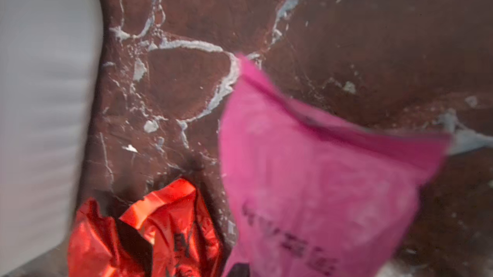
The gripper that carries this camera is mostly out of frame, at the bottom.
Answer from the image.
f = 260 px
Input: Robot, how far up or down in your own frame do you need to shift to line up with the white storage box at pixel x=21, y=8?
Output: Up 80 millimeters.
Input: How far ahead of the fingertips is the white storage box at pixel x=21, y=8, measured along the gripper's pointing direction?
Output: 74 millimeters.
Input: From the wrist camera, does the white storage box at pixel x=21, y=8 show up left or right of the gripper?
Output: Left.
